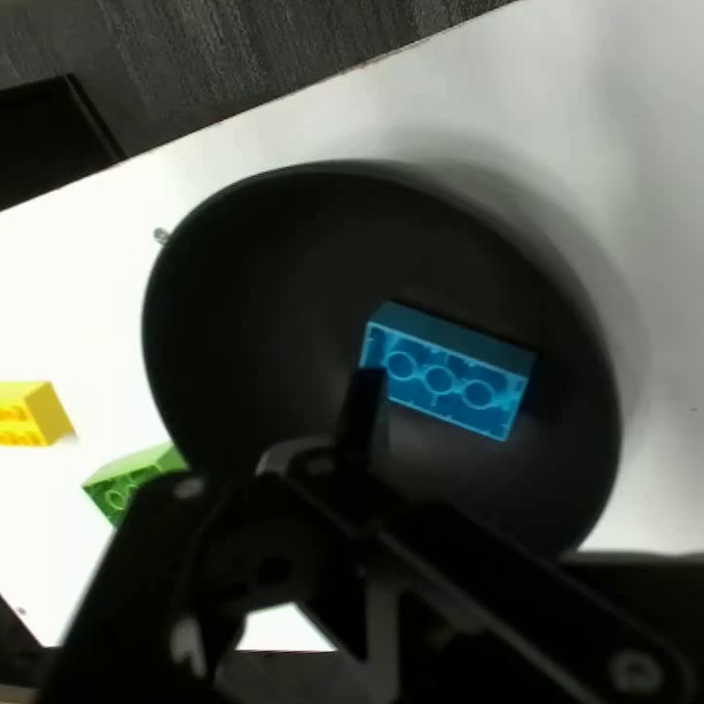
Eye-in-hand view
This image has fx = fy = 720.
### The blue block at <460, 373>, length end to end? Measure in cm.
6.3 centimeters

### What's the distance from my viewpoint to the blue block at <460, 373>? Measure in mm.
270 millimeters

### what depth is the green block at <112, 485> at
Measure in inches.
15.2 inches

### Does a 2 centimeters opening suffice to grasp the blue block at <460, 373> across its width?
No

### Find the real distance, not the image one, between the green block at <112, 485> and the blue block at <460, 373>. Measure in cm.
22.7 centimeters

